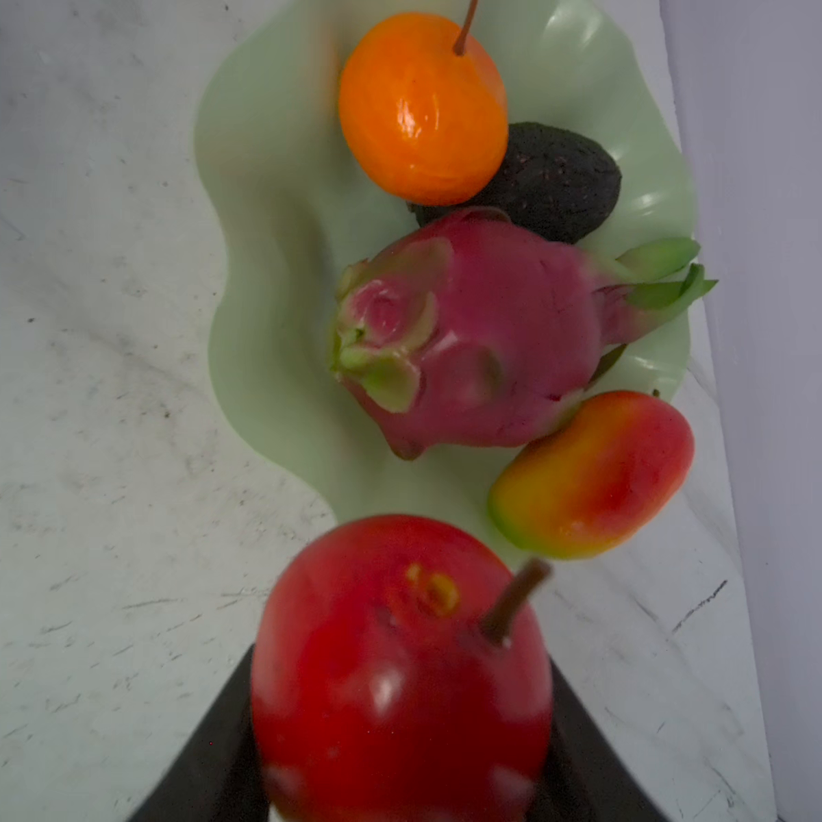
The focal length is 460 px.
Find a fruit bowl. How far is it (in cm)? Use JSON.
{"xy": [307, 218], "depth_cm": 19.2}
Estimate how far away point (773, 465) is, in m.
0.365
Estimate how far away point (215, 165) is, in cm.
13.5
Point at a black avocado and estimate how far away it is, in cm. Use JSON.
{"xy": [553, 186], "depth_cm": 19.1}
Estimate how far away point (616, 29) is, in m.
0.191
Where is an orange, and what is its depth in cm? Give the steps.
Position in the image: (420, 104)
Endpoints: (339, 109), (506, 109)
Span in the image = 506 - 339 = 167 px
True span: about 5.6 cm
Depth = focal length * true span / span in the image = 460 * 5.6 / 167 = 15.4 cm
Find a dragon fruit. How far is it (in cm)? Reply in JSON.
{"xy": [485, 315], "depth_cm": 14.7}
